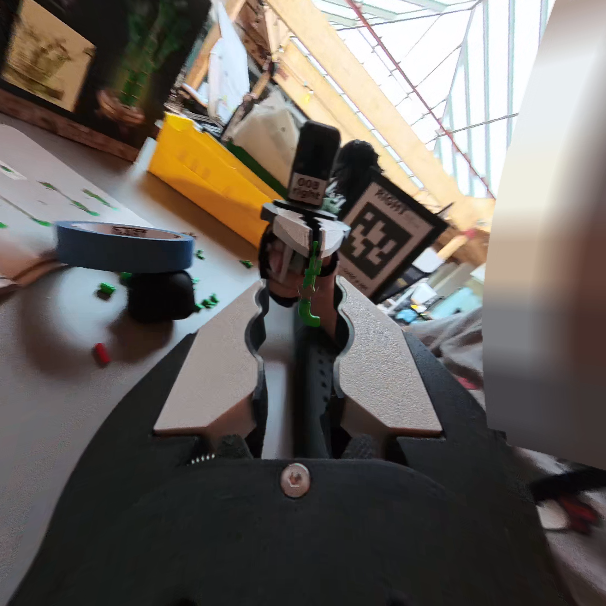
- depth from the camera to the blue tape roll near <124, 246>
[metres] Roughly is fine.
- 0.18 m
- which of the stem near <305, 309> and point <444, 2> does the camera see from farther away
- point <444, 2>
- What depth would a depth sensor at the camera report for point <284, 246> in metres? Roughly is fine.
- 0.23 m
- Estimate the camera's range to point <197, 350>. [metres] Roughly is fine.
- 0.09 m
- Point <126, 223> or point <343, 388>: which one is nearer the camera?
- point <343, 388>
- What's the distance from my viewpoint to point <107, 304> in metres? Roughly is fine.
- 0.20 m
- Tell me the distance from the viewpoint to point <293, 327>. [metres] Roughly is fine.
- 0.41 m
